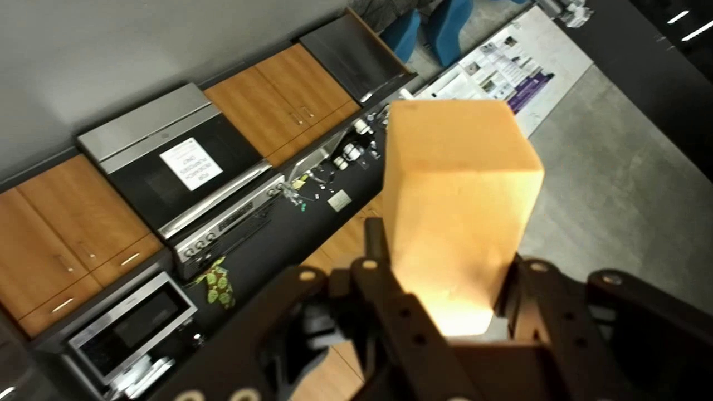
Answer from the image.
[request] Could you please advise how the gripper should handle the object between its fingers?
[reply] Hold it gently but securely by its sides.
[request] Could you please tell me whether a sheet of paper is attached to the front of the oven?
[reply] Yes, a white sheet of paper is attached to the oven's front.
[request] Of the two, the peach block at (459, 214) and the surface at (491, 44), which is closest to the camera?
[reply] The closer one is the peach block at (459, 214).
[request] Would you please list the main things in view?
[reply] Orange block, gripper, oven, microwave, wooden cabinets, dark countertop, poster, blue chairs.
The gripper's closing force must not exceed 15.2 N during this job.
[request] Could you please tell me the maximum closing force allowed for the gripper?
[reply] 15.2 N
